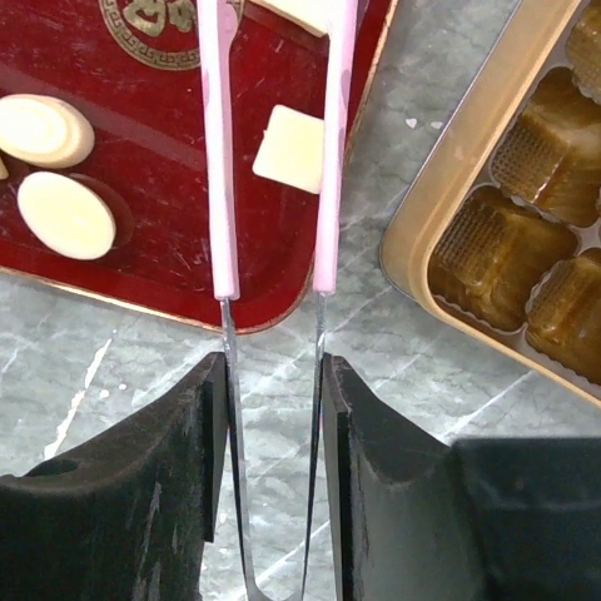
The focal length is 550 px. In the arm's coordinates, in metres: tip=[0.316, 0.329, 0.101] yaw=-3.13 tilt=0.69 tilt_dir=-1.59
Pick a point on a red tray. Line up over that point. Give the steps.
Red tray: pixel (133, 163)
Where the gripper would land: (279, 313)
Gap right in the picture ~ -0.059 m
Gap up in the picture ~ 0.060 m
Picture right, in the arm's axes = (cos(yaw), sin(yaw)) = (cos(-3.13), sin(-3.13)) = (-1.000, -0.012)
Picture up, in the arm's axes = (-sin(yaw), cos(yaw)) = (0.012, -1.000)
Move = gap right * picture right + gap up * picture up = -0.059 * (-1.000, -0.012) + 0.060 * (0.012, -1.000) = (0.060, -0.059) m
New position = tip + move = (0.316, 0.329) + (0.060, -0.059) = (0.376, 0.270) m
Length of the move = sqrt(0.060**2 + (-0.059)**2) = 0.084 m
Lined up to begin with (within 0.02 m)? 0.084 >= 0.02, so no
